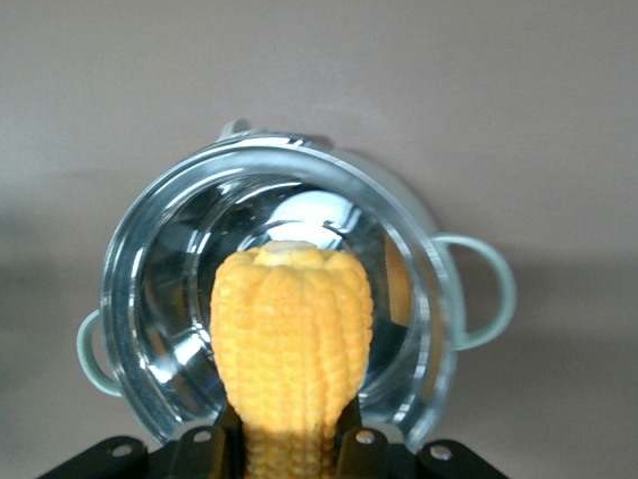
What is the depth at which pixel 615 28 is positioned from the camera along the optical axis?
1.075 feet

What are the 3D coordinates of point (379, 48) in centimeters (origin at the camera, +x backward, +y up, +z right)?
(-36.8, 16.1, 5.1)

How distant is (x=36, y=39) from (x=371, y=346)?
0.44 m

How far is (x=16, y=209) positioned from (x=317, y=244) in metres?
0.34

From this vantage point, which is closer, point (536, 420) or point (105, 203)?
point (536, 420)

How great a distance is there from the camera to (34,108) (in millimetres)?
451

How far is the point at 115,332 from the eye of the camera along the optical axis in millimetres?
306

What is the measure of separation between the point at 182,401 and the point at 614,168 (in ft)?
1.24

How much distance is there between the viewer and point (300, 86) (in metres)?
0.39

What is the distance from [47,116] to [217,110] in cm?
18.8

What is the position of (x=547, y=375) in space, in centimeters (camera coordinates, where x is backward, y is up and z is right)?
(-37.1, -11.7, 19.7)

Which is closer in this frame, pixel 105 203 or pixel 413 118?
pixel 413 118

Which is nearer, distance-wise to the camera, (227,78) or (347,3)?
(347,3)

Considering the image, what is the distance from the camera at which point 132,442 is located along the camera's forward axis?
0.11 meters

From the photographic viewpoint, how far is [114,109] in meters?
0.43

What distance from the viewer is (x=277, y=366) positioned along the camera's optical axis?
4.72 inches

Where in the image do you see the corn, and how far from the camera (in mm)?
[290, 355], 119 mm

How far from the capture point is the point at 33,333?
0.49 m
